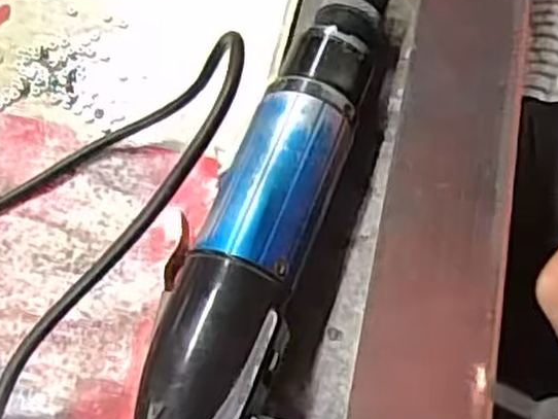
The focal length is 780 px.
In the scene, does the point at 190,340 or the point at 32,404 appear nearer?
the point at 190,340

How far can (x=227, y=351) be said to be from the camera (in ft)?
0.82

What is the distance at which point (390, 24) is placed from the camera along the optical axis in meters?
0.35

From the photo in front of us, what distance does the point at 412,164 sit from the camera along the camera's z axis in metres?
0.32

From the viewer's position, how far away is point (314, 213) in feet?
0.91

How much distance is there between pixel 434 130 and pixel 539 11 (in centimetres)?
76.4

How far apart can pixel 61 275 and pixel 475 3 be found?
0.710 feet

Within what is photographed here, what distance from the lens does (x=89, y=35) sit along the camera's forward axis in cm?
34.4

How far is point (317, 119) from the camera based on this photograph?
0.28 m

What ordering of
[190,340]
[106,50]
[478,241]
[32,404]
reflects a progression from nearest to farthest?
[190,340], [32,404], [478,241], [106,50]

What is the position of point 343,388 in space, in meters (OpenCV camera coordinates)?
(0.023, 0.065, 0.283)

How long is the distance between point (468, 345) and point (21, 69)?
8.54 inches

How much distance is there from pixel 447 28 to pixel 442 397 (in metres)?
0.16

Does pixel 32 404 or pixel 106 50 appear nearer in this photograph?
pixel 32 404

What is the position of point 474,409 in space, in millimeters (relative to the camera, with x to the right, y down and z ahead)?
(70, 71, 280)

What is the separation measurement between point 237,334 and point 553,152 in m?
0.32

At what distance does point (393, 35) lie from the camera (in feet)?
1.15

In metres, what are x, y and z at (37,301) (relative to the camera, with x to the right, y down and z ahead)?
(-0.091, 0.034, 0.291)

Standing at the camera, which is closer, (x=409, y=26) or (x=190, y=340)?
(x=190, y=340)

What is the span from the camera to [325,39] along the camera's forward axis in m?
0.30

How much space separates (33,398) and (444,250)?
163 mm

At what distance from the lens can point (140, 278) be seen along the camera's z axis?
297 mm

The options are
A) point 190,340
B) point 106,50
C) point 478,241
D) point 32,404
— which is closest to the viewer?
point 190,340
